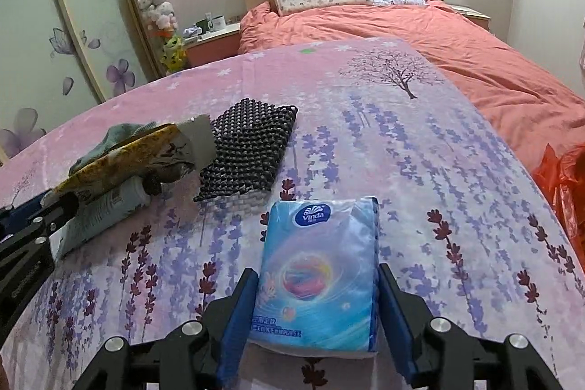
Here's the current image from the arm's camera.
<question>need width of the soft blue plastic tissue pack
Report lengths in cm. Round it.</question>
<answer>5 centimeters</answer>
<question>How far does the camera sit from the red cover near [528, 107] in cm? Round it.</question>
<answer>64 centimeters</answer>
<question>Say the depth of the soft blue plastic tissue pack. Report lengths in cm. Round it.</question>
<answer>10 centimeters</answer>
